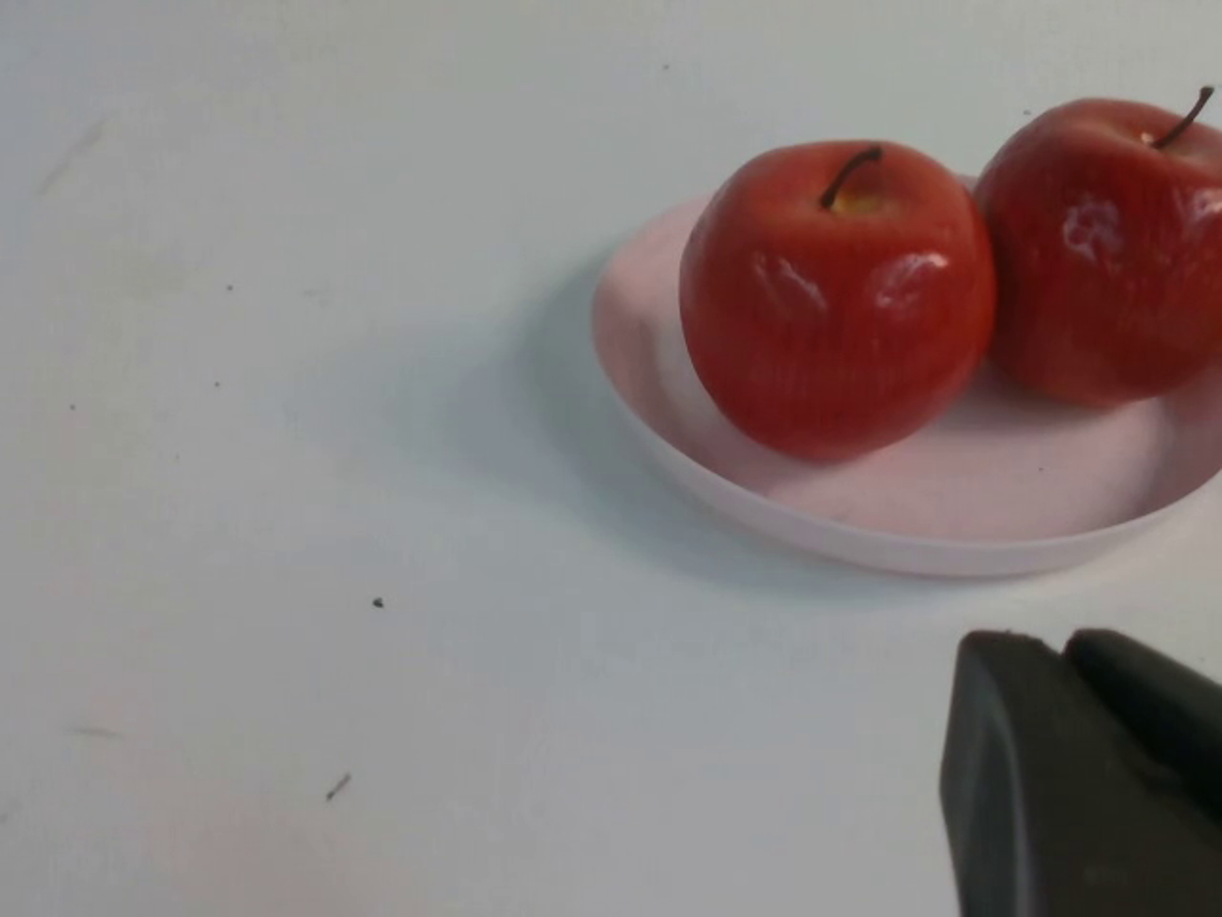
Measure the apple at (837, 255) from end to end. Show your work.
Real size ≈ 7.9 cm
Edge pixels: (837, 142), (837, 459)
Size in the image = 459 - 142 = 317 px
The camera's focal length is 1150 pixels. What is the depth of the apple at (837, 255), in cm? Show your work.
Depth = focal length · real size / size in the image = 1150 · 7.9 / 317 = 28.7 cm
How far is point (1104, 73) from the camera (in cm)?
48.9
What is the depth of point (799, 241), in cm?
26.6
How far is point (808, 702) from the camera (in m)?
0.26
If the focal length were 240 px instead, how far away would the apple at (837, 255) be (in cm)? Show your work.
Depth = focal length · real size / size in the image = 240 · 7.9 / 317 = 6.0 cm
